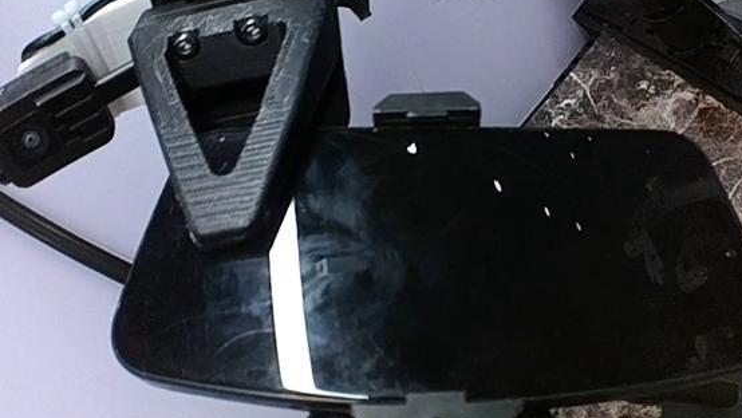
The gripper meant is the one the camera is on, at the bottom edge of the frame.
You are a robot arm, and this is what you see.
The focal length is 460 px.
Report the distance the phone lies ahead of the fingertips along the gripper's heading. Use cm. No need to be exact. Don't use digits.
one centimetre
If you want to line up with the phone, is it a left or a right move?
right
